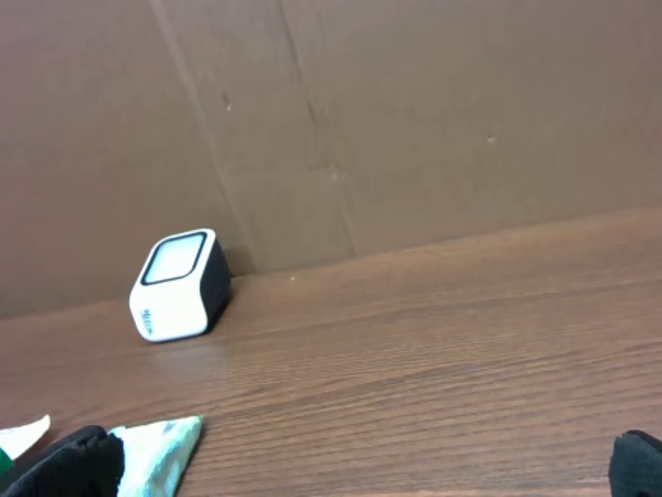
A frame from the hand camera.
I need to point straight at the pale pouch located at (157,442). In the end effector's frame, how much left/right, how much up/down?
You'd move 16.8 centimeters to the left and 20.3 centimeters down.
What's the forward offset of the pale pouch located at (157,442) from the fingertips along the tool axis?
21.5 centimeters ahead.
